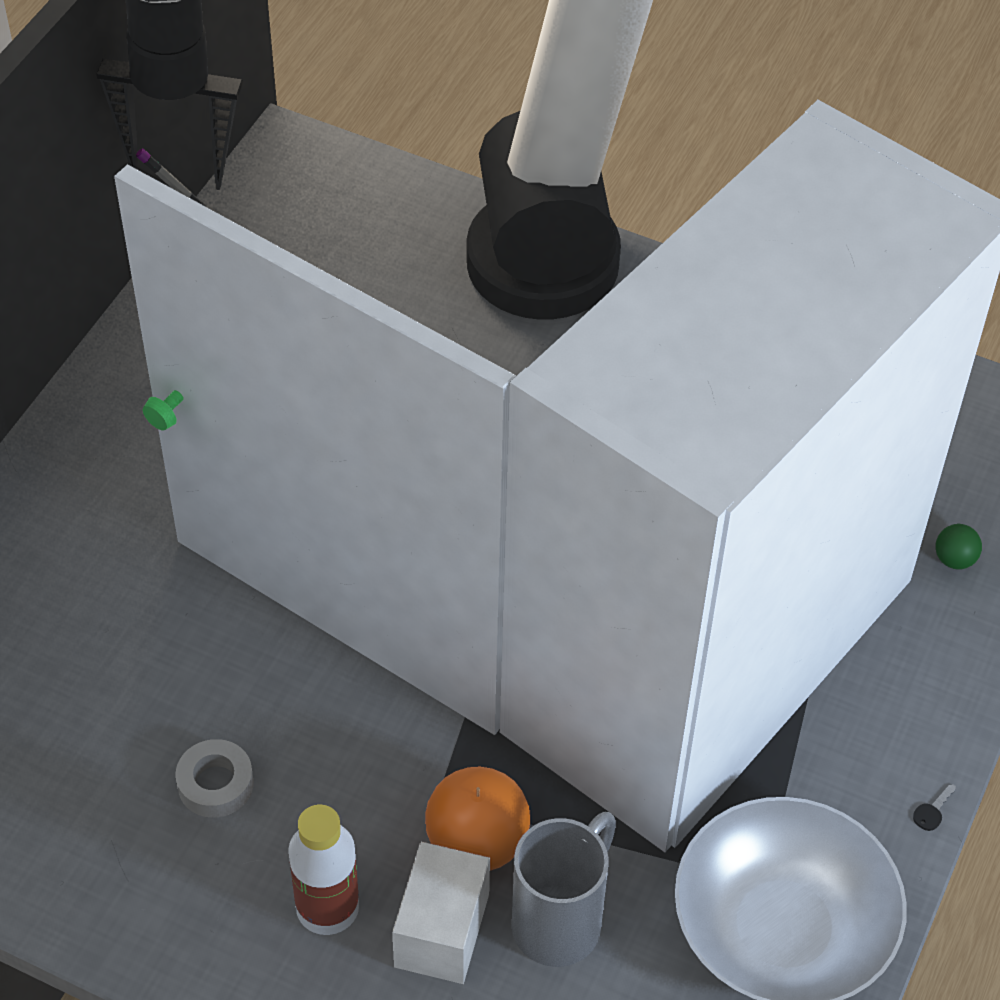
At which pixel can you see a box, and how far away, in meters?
(441, 912), 1.606 meters

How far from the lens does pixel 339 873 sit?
159.0cm

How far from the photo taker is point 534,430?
1435 millimetres

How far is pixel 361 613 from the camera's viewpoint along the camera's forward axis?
1.76 m

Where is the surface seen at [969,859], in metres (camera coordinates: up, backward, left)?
(-0.440, -2.700, -0.574)

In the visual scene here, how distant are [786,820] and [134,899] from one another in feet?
1.64

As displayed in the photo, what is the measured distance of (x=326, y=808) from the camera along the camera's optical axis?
1577 mm

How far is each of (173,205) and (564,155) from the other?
0.49 metres

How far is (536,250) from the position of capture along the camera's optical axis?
77.53 inches

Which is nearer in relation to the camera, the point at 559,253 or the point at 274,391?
the point at 274,391

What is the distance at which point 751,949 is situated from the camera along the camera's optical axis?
5.424ft

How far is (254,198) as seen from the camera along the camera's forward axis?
2119 mm

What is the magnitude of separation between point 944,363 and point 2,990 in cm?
134.8

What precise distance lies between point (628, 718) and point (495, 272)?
1.845ft

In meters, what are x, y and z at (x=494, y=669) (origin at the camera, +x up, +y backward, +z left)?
(-0.129, -1.686, 0.004)

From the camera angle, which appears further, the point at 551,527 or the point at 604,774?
the point at 604,774

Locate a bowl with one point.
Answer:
(790, 901)

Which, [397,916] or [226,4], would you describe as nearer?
[397,916]

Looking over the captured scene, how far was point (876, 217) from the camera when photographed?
151.1 centimetres
